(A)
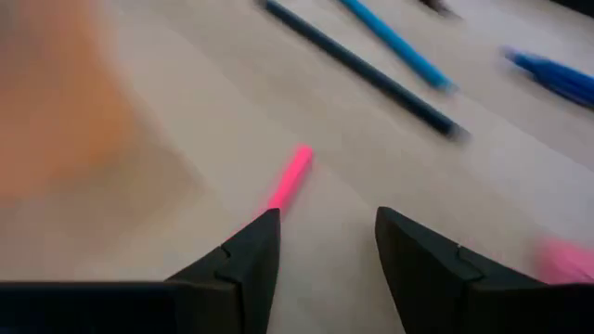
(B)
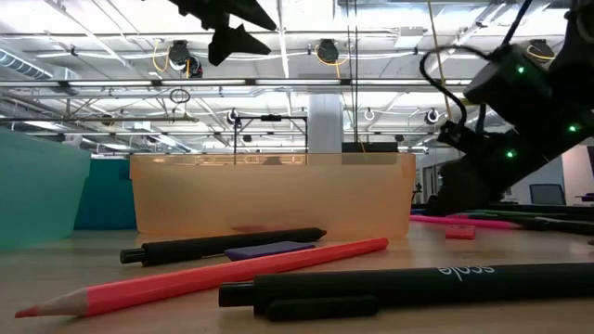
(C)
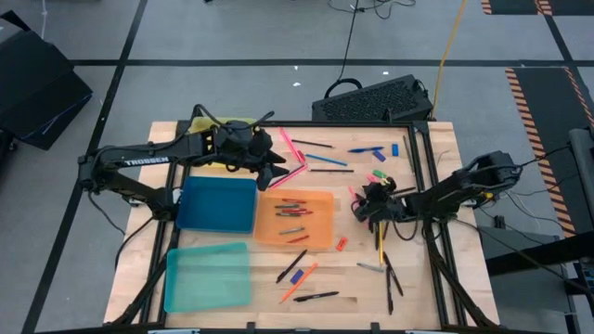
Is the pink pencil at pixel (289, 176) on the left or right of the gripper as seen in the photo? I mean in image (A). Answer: left
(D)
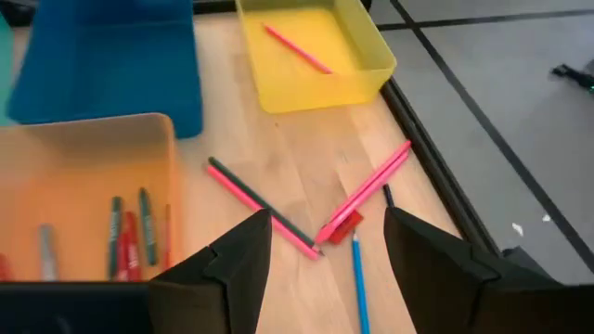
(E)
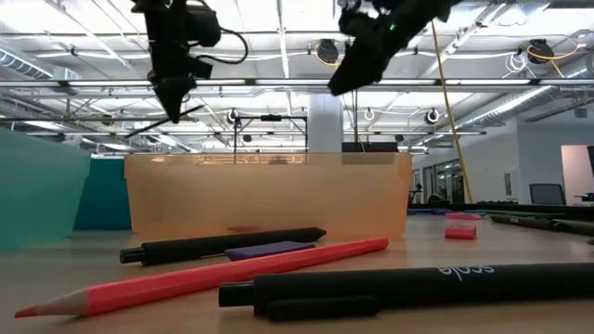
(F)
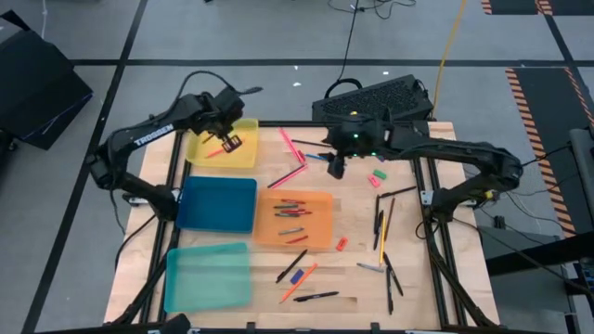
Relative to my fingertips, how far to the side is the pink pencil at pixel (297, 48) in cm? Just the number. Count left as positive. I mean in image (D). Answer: 1.3
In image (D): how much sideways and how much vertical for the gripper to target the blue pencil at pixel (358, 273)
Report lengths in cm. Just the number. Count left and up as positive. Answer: (-5.1, -15.3)
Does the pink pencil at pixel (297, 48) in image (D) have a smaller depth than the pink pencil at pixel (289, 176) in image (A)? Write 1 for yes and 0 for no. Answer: 0
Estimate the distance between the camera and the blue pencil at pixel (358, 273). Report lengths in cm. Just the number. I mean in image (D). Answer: 30.8
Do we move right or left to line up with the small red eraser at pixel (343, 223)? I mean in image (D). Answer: right
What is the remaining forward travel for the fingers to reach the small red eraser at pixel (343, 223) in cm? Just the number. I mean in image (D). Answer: 19.6
